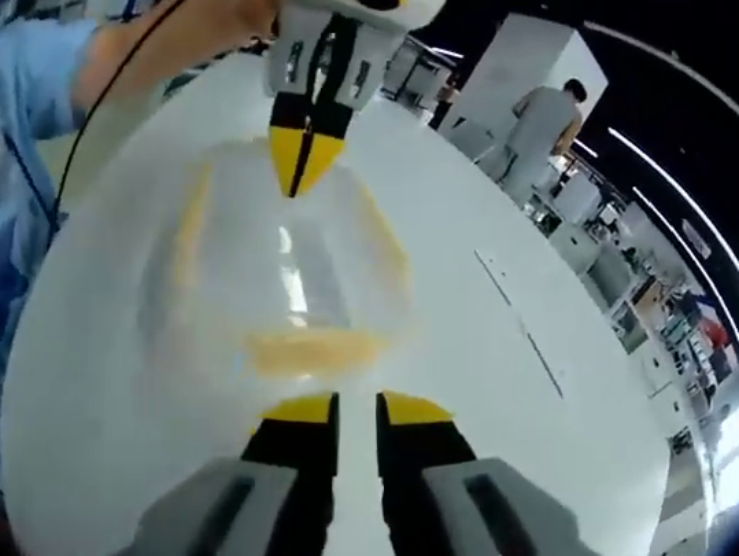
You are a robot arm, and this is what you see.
At what distance from the camera does pixel <340, 157> appear? It's 0.507 m away.
How much farther from the viewer is pixel <479, 146> than pixel <305, 150>? By about 1.413 m.
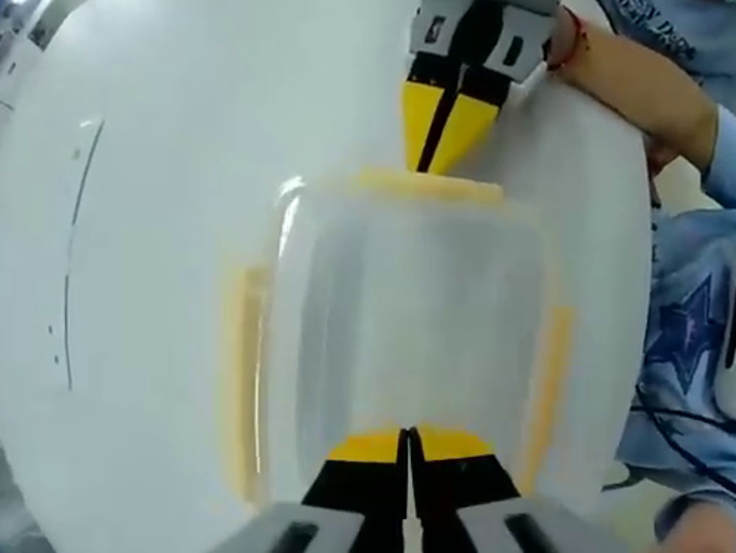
At what distance from the camera does pixel <572, 92> appear? It's 0.194 m away.
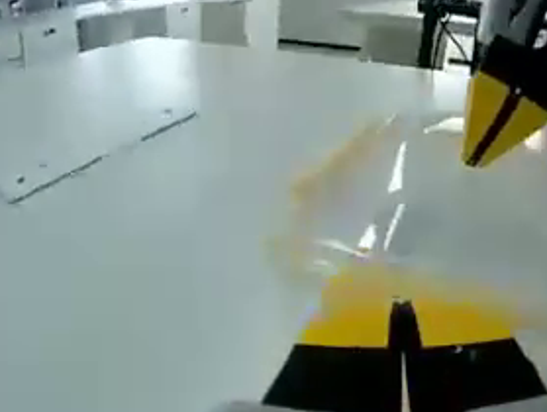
At what distance from the camera does pixel <189, 30> appear? It's 3.020 m away.
